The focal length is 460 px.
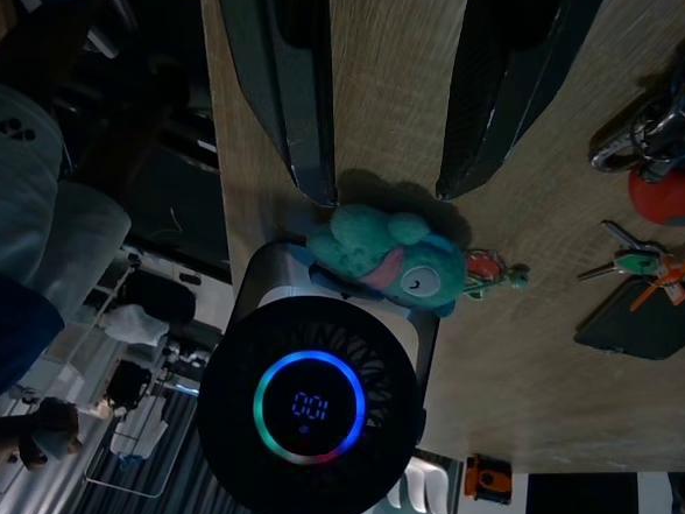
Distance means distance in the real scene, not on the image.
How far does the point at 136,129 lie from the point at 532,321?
95.5cm

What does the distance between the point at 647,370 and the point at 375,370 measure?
260 mm

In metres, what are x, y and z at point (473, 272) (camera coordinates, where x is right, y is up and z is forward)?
(0.085, -0.010, 0.301)

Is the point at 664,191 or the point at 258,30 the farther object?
the point at 664,191

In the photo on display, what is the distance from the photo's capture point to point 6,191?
0.707 m

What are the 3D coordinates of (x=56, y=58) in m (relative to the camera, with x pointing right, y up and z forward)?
(-0.525, 0.363, 0.853)

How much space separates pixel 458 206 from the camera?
0.254m

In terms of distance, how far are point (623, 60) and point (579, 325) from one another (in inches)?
9.11

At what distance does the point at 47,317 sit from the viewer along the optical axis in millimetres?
775

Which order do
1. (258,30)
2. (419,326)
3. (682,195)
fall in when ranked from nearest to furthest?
(258,30), (682,195), (419,326)

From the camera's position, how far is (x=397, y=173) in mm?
242

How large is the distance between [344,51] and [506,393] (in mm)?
463

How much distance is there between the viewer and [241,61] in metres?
0.069

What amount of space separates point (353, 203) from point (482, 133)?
0.572ft

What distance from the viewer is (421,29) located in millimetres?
172

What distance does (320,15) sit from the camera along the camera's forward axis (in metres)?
0.069

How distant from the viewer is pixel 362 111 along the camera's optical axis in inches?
8.37

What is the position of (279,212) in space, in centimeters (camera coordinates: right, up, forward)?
(-4.1, 2.9, 30.3)

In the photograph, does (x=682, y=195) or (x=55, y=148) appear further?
(x=55, y=148)

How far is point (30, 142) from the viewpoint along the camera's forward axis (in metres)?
0.745

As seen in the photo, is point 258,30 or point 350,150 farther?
point 350,150

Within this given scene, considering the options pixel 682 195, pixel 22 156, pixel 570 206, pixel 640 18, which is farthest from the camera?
pixel 22 156

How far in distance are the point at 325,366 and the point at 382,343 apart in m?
0.036
